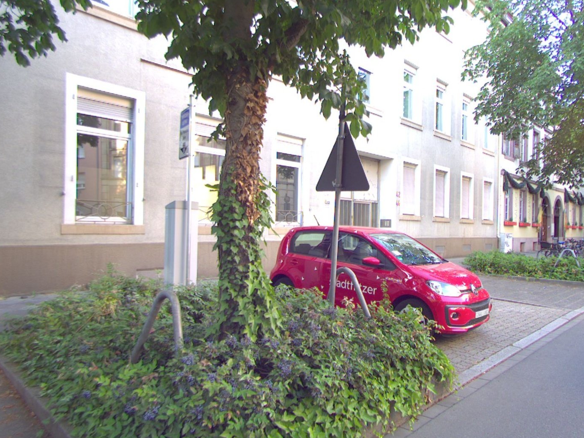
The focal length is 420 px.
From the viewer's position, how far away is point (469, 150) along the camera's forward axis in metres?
19.2

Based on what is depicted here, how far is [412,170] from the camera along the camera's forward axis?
1611 cm

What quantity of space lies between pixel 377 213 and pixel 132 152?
9.41 meters

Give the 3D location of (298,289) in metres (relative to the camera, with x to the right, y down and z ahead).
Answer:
(0.11, 1.10, 6.85)

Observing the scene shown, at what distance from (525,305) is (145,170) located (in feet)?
26.5

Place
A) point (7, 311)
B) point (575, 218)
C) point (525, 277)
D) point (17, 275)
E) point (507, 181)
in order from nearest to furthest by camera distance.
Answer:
point (7, 311) < point (17, 275) < point (525, 277) < point (507, 181) < point (575, 218)

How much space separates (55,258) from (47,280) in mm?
392

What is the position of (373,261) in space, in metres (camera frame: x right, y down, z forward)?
(1.14, 0.57, 5.79)

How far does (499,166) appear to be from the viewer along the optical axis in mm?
21680

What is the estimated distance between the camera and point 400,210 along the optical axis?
15220mm

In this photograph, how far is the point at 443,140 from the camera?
1747 cm

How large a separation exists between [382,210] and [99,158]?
11.8m

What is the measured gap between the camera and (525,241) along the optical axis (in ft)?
81.8

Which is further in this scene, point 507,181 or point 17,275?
point 507,181

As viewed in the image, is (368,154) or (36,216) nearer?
(36,216)

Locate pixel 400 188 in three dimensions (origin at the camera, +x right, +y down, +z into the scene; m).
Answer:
(4.01, -1.06, 15.25)

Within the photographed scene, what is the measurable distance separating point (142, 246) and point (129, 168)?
5.14 ft

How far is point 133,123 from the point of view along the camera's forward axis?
29.0ft

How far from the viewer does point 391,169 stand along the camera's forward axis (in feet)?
49.5

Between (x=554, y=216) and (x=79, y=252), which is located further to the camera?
(x=554, y=216)

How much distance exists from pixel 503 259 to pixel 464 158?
288 inches

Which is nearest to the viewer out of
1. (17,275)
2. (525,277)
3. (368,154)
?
(17,275)

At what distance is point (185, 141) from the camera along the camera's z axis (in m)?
13.8
